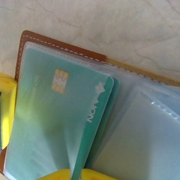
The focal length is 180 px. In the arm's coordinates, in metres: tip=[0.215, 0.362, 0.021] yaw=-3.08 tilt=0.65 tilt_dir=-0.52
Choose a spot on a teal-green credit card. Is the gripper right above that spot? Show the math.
Teal-green credit card: at (51, 119)
Where the gripper would land: (83, 171)
Gap right in the image ≈ -0.014 m
Gap up in the image ≈ 0.029 m
Image right, in the arm's axes = (cos(yaw), sin(yaw)) = (cos(-3.08), sin(-3.08)) = (-0.998, -0.062)
Image up, in the arm's axes = (-sin(yaw), cos(yaw)) = (0.062, -0.998)
Move = gap right × image right + gap up × image up = -0.014 × (-0.998, -0.062) + 0.029 × (0.062, -0.998) = (0.016, -0.028) m
New position = tip + move = (0.215, 0.362) + (0.016, -0.028) = (0.231, 0.334) m
Distance to move = √(0.016² + (-0.028)²) = 0.032 m
Lined up (within 0.02 m)? 0.032 ≥ 0.02, so no
